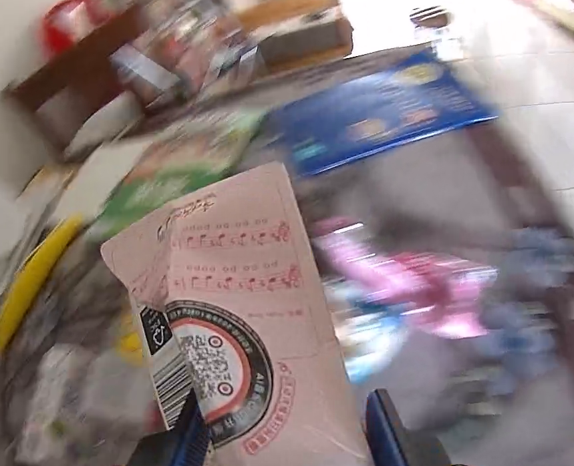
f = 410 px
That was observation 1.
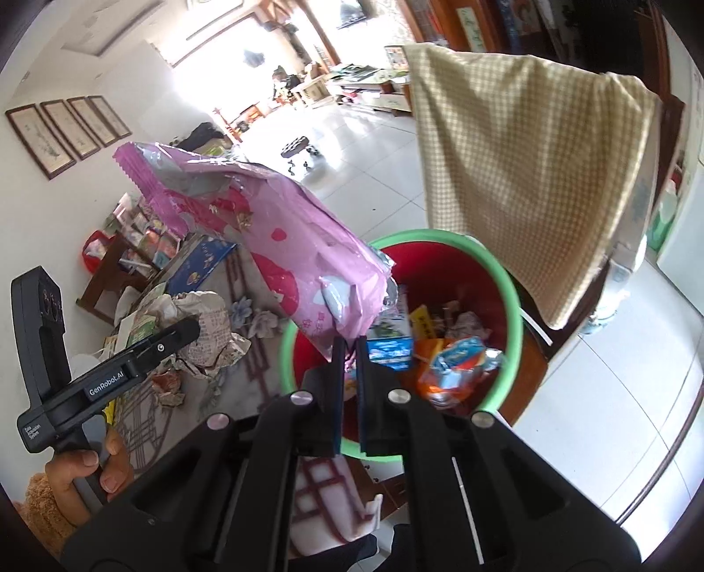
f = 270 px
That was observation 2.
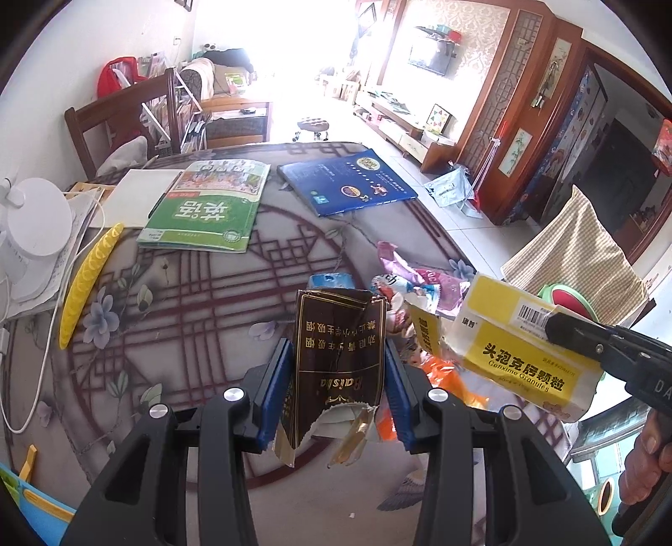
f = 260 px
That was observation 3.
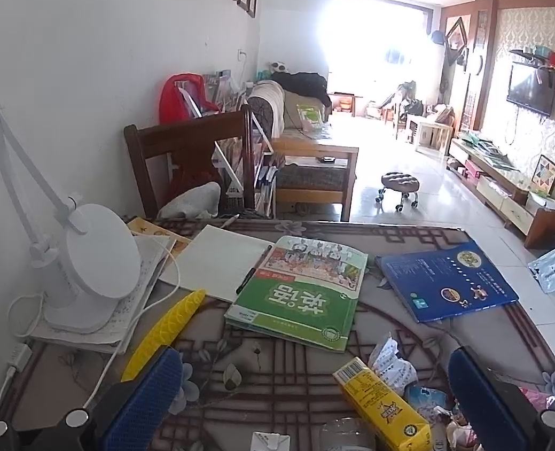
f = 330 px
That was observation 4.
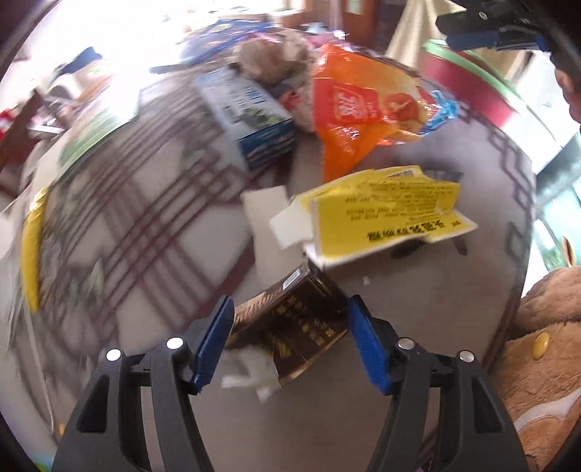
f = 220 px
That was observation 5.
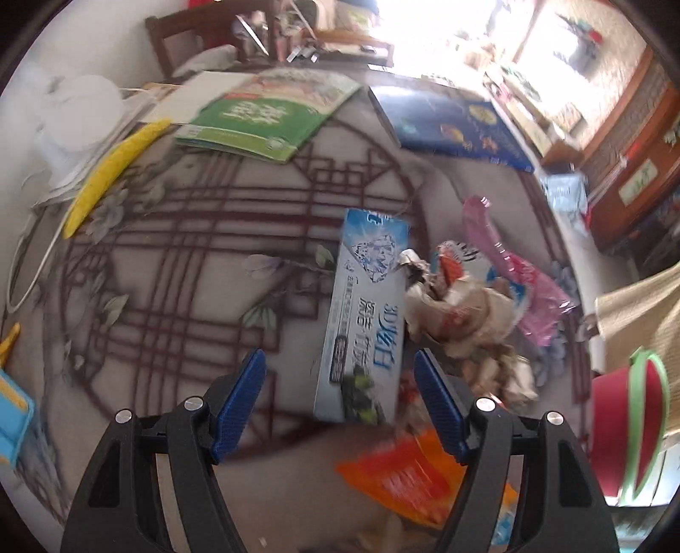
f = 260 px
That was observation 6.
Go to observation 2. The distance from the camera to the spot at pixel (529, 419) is 69.5 cm.
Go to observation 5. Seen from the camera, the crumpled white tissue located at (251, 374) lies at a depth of 12.5 cm.
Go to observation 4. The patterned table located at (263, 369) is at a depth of 40.7 cm.
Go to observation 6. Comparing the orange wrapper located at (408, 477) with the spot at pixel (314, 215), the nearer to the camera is the orange wrapper located at (408, 477).
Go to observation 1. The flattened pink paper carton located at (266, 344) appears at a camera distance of 10.0 cm.
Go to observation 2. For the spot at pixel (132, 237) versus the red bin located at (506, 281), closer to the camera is the red bin located at (506, 281).
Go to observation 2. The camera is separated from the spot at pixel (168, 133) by 264.2 cm.
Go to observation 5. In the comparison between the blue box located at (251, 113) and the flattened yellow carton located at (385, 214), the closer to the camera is the flattened yellow carton.
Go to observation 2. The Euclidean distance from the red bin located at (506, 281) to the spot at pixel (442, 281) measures 11.6 cm.
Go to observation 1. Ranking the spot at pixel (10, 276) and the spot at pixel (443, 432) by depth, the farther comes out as the spot at pixel (10, 276).
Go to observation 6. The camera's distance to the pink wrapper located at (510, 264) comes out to 19.0 cm.
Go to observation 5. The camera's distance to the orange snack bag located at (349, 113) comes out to 12.7 cm.
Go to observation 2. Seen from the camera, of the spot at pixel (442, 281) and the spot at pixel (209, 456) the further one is the spot at pixel (442, 281).
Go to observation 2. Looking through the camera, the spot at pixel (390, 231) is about 146.6 cm away.
